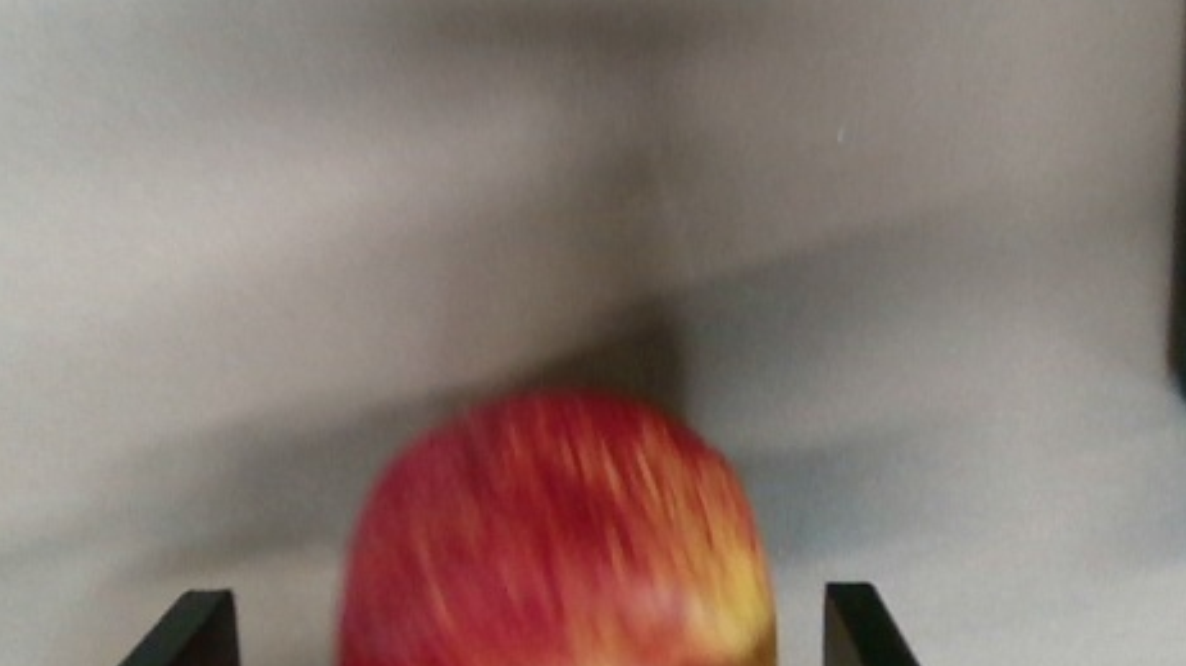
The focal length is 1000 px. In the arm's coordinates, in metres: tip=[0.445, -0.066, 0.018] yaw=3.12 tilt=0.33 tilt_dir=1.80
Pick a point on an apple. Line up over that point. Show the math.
Apple: at (554, 621)
Where the gripper would land: (537, 609)
Offset right in the picture ≈ 0.001 m
Offset up in the picture ≈ 0.024 m
Picture right, in the arm's axes = (cos(yaw), sin(yaw)) = (cos(3.12), sin(3.12)) = (-1.000, 0.022)
Picture up, in the arm's axes = (-sin(yaw), cos(yaw)) = (-0.022, -1.000)
Move = offset right * picture right + offset up * picture up = 0.001 * (-1.000, 0.022) + 0.024 * (-0.022, -1.000) = (-0.002, -0.024) m
New position = tip + move = (0.445, -0.066) + (-0.002, -0.024) = (0.443, -0.090) m
Length of the move = sqrt((-0.002)^2 + (-0.024)^2) = 0.024 m
Lined up already (within 0.02 m)? 0.024 >= 0.02, so no
